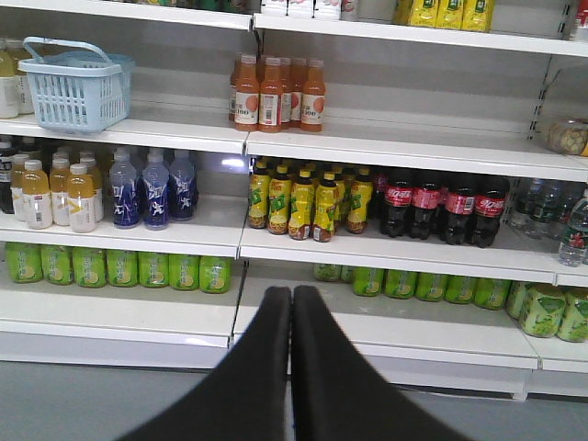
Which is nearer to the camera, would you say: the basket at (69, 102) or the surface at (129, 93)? the basket at (69, 102)
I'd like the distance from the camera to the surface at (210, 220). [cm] 141.7 cm
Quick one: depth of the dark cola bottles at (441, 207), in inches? 47.7 in
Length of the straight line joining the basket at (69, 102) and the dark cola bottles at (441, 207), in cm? 95.5 cm
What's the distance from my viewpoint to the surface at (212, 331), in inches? 52.1 in
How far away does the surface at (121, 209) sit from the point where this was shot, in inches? 50.8 in
